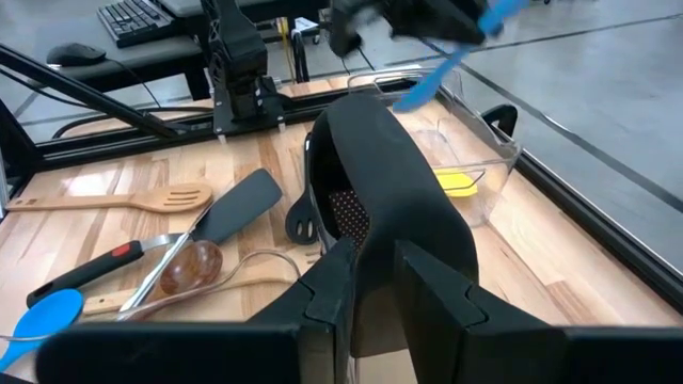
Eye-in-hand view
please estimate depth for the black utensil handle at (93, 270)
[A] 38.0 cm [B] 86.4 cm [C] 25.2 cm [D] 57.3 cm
A
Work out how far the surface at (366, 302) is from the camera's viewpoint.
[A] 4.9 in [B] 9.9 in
A
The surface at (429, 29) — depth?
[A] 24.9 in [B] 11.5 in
B
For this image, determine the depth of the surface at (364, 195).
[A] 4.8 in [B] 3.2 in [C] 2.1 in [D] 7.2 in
A
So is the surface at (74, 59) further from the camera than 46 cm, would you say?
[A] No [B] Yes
B
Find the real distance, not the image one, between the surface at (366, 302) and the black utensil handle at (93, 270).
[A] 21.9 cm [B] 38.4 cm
B
